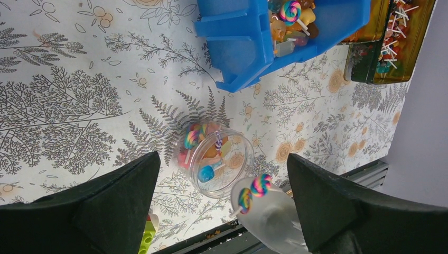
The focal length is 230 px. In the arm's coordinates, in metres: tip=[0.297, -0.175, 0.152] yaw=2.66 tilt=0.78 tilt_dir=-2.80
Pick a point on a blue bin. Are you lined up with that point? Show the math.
Blue bin: at (232, 26)
Where the gripper would land, going straight down: (154, 111)
Error right in the picture ~ 0.049 m
Error up in the picture ~ 0.086 m
Picture right, in the arm's axes = (cos(yaw), sin(yaw)) = (cos(2.66), sin(2.66)) = (-0.886, 0.463)
Picture up, in the arm's axes = (-sin(yaw), cos(yaw)) = (-0.463, -0.886)
Move = error right * picture right + error up * picture up = 0.049 * (-0.886, 0.463) + 0.086 * (-0.463, -0.886) = (-0.083, -0.054) m
Goal = tip + move = (0.297, -0.175) + (-0.083, -0.054) = (0.214, -0.229) m
Length of the move = sqrt((-0.083)**2 + (-0.054)**2) = 0.099 m
Lined up (within 0.02 m)? 0.099 >= 0.02, so no
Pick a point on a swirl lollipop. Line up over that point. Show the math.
Swirl lollipop: at (244, 198)
Where the gripper would land, going straight down: (154, 111)
Error right in the picture ~ 0.054 m
Error up in the picture ~ -0.077 m
Picture right, in the arm's axes = (cos(yaw), sin(yaw)) = (cos(2.66), sin(2.66)) = (-0.886, 0.463)
Picture up, in the arm's axes = (-sin(yaw), cos(yaw)) = (-0.463, -0.886)
Move = error right * picture right + error up * picture up = 0.054 * (-0.886, 0.463) + (-0.077) * (-0.463, -0.886) = (-0.012, 0.093) m
Goal = tip + move = (0.297, -0.175) + (-0.012, 0.093) = (0.285, -0.082) m
Length of the move = sqrt((-0.012)**2 + 0.093**2) = 0.094 m
Lined up already (within 0.02 m)? 0.094 >= 0.02, so no
